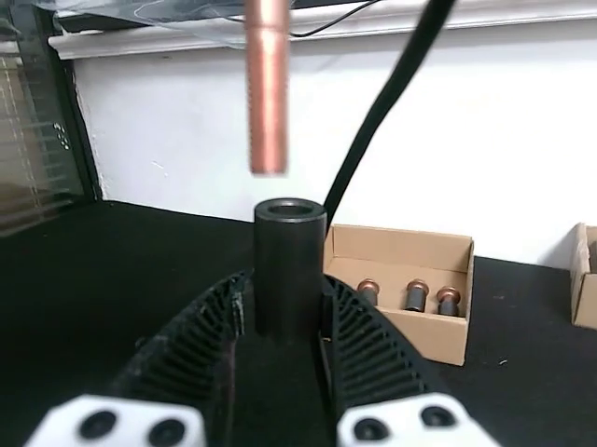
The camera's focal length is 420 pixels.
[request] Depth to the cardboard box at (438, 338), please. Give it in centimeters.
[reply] roughly 33.3 centimeters
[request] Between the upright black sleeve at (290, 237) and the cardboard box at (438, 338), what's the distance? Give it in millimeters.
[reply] roughly 259 millimeters
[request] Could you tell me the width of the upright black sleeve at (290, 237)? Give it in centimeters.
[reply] roughly 2.0 centimeters
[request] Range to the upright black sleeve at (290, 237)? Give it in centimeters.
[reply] roughly 11.8 centimeters
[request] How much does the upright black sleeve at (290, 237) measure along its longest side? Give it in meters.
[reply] roughly 0.043 meters
